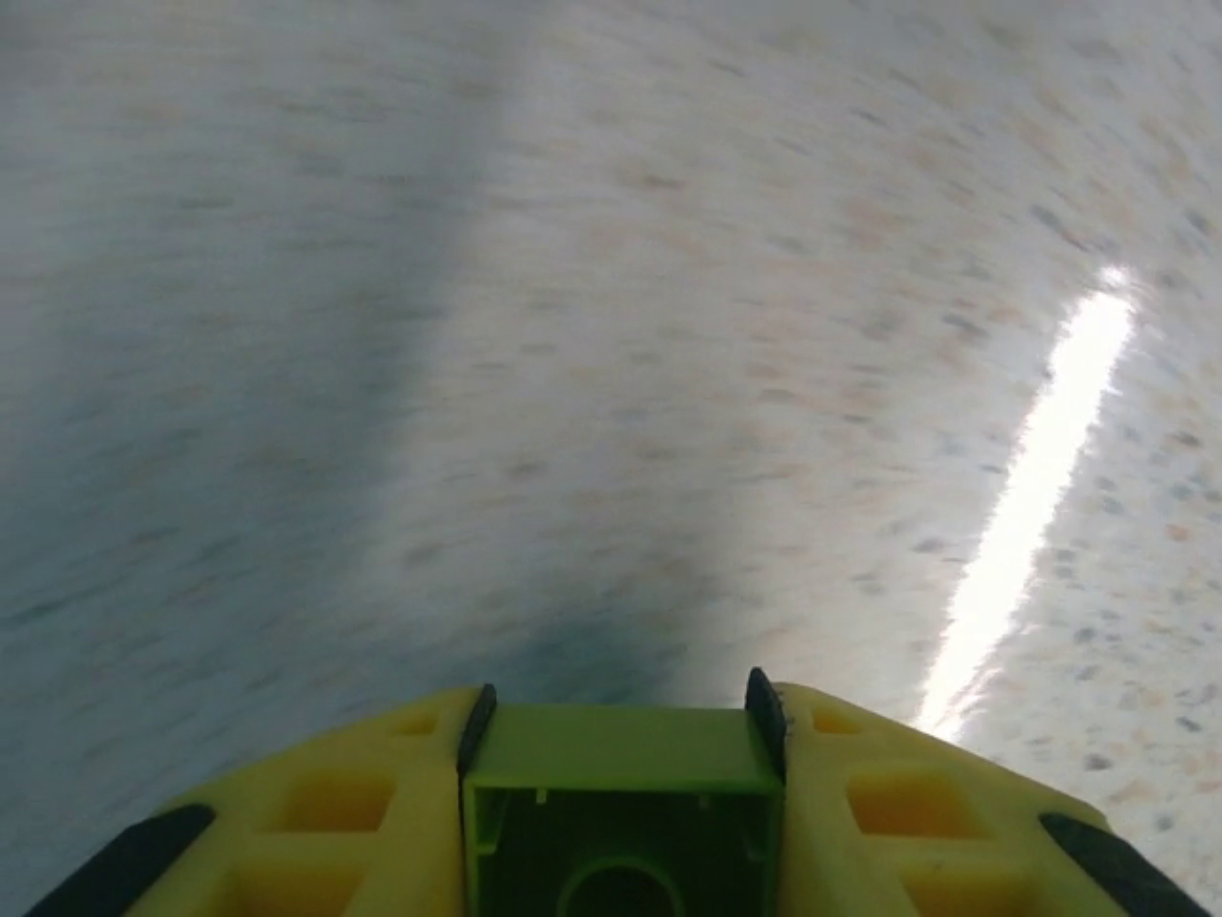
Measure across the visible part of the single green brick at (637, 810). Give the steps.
True span ≈ 3.2 cm
Edge pixels: (464, 810), (781, 810)
Span in pixels = 781 − 464 = 317 px
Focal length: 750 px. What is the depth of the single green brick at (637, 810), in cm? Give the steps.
Depth = focal length × true span / span in pixels = 750 × 3.2 / 317 = 7.6 cm
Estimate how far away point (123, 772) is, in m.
0.135
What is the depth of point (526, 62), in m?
0.127
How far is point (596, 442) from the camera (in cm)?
12.8
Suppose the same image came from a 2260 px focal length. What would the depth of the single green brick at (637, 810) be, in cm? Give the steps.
Depth = focal length × true span / span in pixels = 2260 × 3.2 / 317 = 22.8 cm
